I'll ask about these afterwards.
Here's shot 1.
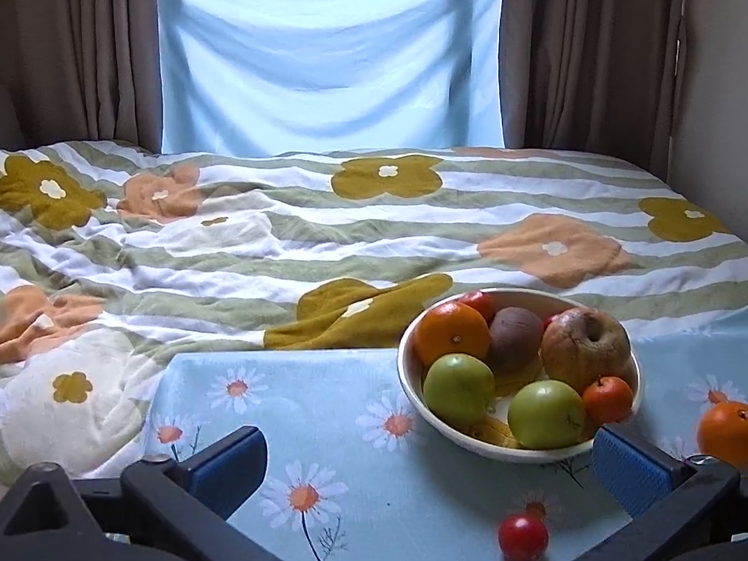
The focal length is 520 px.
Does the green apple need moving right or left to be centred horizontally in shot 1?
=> left
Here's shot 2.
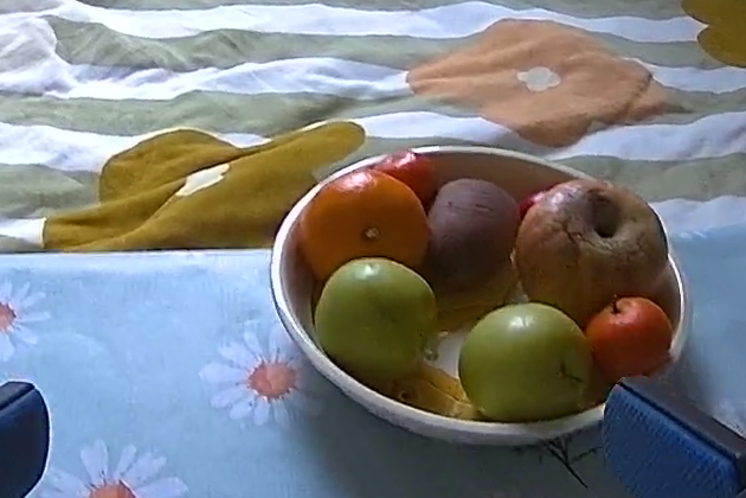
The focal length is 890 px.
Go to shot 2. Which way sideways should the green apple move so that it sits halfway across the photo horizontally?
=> left
